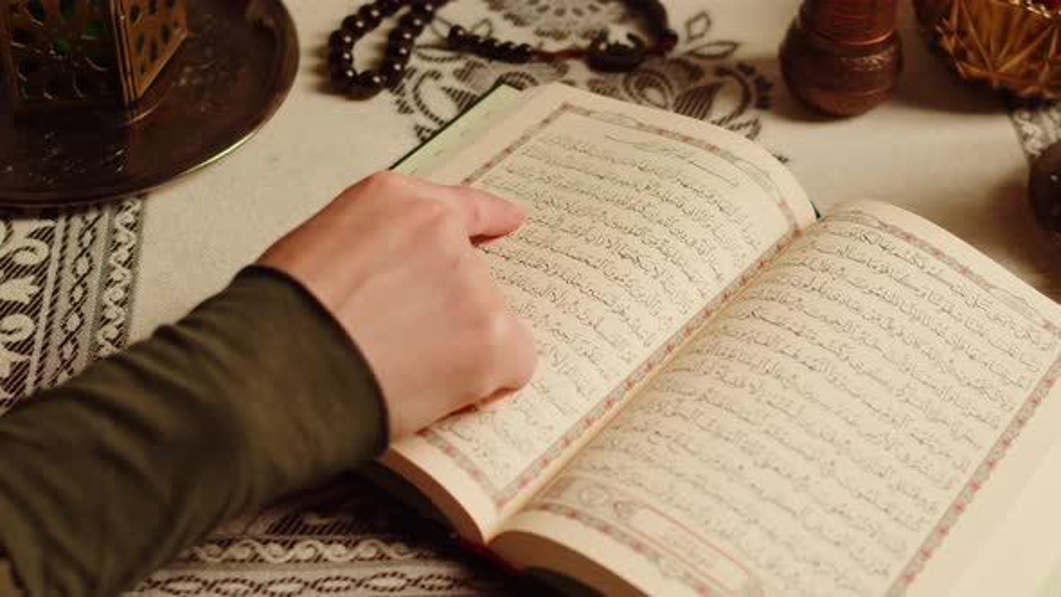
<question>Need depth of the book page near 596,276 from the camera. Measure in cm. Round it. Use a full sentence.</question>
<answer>The book page near 596,276 is at a depth of 63cm.</answer>
